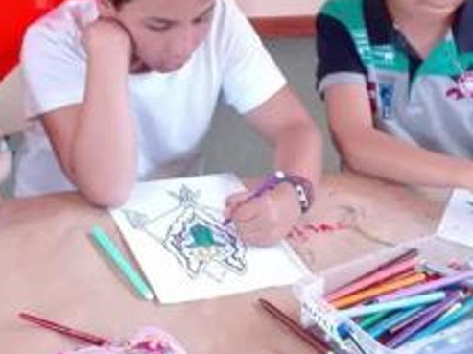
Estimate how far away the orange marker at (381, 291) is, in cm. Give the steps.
Edges: (336, 307), (427, 278)
Real size across the line of sight ≈ 10.1 cm
Apparent size = sqrt((427 - 336)^2 + (307 - 278)^2) = 96 px
Focal length ≈ 1100 px
Depth = focal length * real size / apparent size = 1100 * 10.1 / 96 = 115.7 cm
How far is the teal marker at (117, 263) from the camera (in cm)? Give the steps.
Edges: (91, 227), (152, 301)
Real size across the line of sight ≈ 10.5 cm
Apparent size = sqrt((152 - 91)^2 + (301 - 227)^2) = 96 px
Depth = focal length * real size / apparent size = 1100 * 10.5 / 96 = 120.3 cm
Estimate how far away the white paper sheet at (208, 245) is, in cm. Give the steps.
Edges: (110, 212), (309, 275)
Real size across the line of sight ≈ 23.7 cm
Apparent size = sqrt((309 - 110)^2 + (275 - 212)^2) = 209 px
Depth = focal length * real size / apparent size = 1100 * 23.7 / 209 = 124.7 cm
